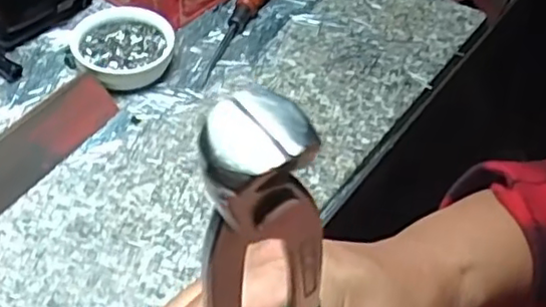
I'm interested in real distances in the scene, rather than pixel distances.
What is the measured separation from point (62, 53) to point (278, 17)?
0.18 m

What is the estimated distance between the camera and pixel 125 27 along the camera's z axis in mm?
499

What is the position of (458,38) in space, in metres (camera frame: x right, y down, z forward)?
(0.149, -0.094, 0.549)

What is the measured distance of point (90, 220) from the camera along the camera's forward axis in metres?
0.40

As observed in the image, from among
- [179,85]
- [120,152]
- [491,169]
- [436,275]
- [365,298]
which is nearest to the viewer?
[365,298]

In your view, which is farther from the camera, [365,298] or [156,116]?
[156,116]

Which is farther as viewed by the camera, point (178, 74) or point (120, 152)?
point (178, 74)

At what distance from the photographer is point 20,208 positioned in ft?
1.31

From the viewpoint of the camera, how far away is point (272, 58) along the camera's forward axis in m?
0.52

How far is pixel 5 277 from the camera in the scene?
14.38 inches

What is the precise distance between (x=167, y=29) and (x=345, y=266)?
298 millimetres

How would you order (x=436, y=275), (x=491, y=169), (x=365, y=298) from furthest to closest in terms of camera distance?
(x=491, y=169), (x=436, y=275), (x=365, y=298)

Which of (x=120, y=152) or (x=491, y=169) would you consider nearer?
(x=491, y=169)

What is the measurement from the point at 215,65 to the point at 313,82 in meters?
0.07

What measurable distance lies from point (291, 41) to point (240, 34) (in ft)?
0.14

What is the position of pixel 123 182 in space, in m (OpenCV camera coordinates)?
(-0.095, 0.018, 0.419)

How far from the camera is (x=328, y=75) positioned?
50.6 centimetres

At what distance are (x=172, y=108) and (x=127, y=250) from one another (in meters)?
0.12

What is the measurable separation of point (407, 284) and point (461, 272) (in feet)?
0.13

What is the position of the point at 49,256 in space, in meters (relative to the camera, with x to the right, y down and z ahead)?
(-0.128, 0.059, 0.377)

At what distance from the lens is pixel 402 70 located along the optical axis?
515mm

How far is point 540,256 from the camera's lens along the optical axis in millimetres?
310

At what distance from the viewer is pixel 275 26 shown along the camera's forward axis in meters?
0.54
